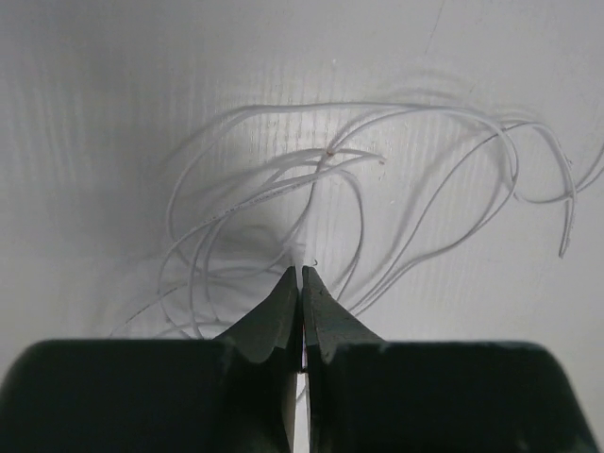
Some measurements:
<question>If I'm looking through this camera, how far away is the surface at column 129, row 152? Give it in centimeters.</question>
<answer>approx. 12.7 cm</answer>
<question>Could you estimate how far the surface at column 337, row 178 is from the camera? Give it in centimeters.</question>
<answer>approx. 15.0 cm</answer>
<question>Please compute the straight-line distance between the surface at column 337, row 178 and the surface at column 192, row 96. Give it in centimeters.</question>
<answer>approx. 6.2 cm</answer>
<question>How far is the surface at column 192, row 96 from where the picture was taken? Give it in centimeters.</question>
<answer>approx. 12.7 cm</answer>
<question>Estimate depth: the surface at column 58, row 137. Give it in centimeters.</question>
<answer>approx. 12.0 cm</answer>
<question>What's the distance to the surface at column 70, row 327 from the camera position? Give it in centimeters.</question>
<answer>approx. 14.0 cm</answer>
